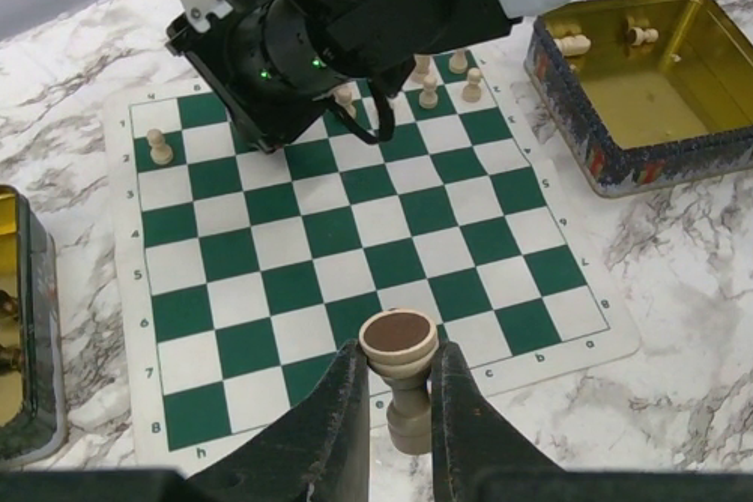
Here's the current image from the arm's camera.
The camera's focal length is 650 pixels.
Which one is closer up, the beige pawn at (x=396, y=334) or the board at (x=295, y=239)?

The beige pawn is nearer.

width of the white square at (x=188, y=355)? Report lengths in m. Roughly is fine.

I'd estimate 0.04 metres.

